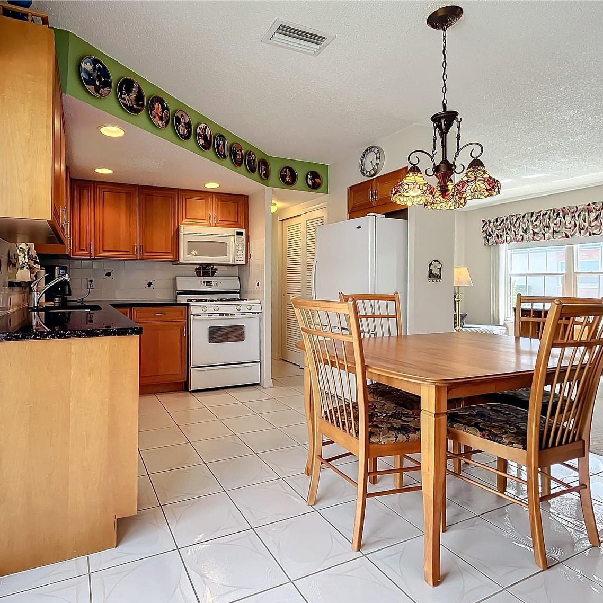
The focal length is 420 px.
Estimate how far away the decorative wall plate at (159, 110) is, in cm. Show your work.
Edges: (152, 95), (165, 128)
True span ≈ 23.9 cm
Span in pixels = √((165 - 152)² + (128 - 95)²) = 35 px
Distance from the camera = focal length × true span / span in pixels = 420 × 23.9 / 35 = 286.8 cm
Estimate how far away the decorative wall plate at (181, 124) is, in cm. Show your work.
Edges: (181, 109), (184, 140)
True span ≈ 22.8 cm
Span in pixels = √((184 - 181)² + (140 - 109)²) = 31 px
Distance from the camera = focal length × true span / span in pixels = 420 × 22.8 / 31 = 308.9 cm
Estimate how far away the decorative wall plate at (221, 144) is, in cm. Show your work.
Edges: (218, 133), (224, 159)
True span ≈ 22.9 cm
Span in pixels = √((224 - 218)² + (159 - 133)²) = 27 px
Distance from the camera = focal length × true span / span in pixels = 420 × 22.9 / 27 = 356.2 cm
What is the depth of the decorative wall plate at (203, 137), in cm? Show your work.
Edges: (203, 122), (205, 151)
True span ≈ 22.5 cm
Span in pixels = √((205 - 203)² + (151 - 122)²) = 29 px
Distance from the camera = focal length × true span / span in pixels = 420 × 22.5 / 29 = 325.9 cm
